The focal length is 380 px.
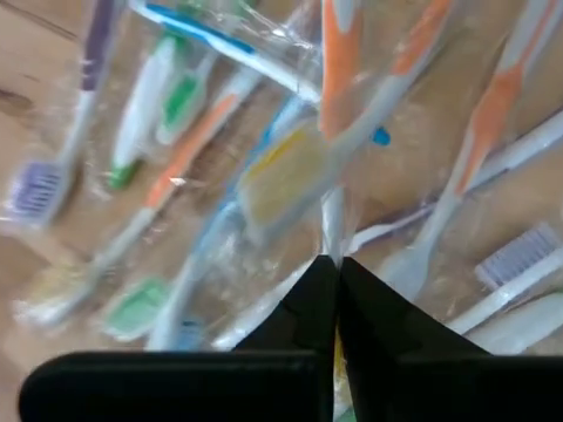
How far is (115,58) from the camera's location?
183 millimetres

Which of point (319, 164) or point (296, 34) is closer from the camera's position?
point (319, 164)

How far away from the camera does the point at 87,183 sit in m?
0.177

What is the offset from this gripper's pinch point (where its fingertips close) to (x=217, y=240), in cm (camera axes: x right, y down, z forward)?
(-4.1, -0.8, 3.9)

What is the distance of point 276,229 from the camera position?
143mm

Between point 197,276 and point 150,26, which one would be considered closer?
point 197,276

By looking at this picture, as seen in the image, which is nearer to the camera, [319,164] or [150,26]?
[319,164]

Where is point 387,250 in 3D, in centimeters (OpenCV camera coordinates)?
(3.7, 1.4, 13.0)

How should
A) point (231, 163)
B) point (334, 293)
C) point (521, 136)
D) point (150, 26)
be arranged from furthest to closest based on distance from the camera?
point (150, 26) → point (231, 163) → point (521, 136) → point (334, 293)

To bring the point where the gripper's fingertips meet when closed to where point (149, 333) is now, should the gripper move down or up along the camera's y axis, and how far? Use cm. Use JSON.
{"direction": "down", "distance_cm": 2.8}

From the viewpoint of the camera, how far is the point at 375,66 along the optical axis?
0.149m

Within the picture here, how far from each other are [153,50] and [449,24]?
0.127 metres

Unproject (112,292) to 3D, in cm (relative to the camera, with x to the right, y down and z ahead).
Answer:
(-7.0, 3.4, 16.1)

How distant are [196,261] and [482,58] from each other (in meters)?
0.135

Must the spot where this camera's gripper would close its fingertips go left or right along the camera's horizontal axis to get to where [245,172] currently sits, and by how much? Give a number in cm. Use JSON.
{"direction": "left", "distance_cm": 3.0}

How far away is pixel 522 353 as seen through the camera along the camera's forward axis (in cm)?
12.3

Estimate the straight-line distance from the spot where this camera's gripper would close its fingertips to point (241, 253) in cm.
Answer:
5.0

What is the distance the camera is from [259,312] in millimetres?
141

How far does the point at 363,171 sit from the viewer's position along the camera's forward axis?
144 mm

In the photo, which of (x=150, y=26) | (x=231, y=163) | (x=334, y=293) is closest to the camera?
(x=334, y=293)

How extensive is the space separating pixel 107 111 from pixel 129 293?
85mm

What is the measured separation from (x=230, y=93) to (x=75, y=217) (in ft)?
0.295

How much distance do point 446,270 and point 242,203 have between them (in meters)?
0.077

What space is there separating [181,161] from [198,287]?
2.12 inches

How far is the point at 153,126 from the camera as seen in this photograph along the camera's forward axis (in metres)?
0.163

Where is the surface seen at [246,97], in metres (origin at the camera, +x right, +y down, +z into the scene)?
(-0.014, -0.047, 0.158)

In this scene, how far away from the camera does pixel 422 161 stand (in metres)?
0.138
